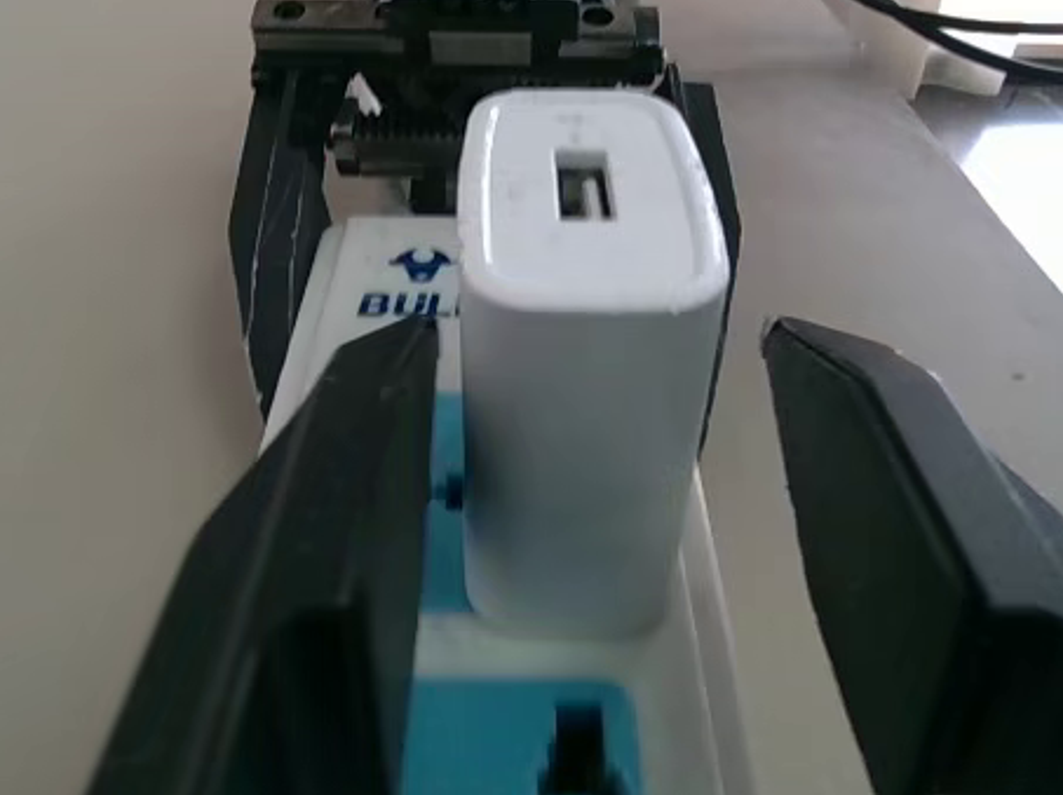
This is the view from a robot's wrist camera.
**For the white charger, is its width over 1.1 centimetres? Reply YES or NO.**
YES.

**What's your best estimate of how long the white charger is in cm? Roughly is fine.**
6

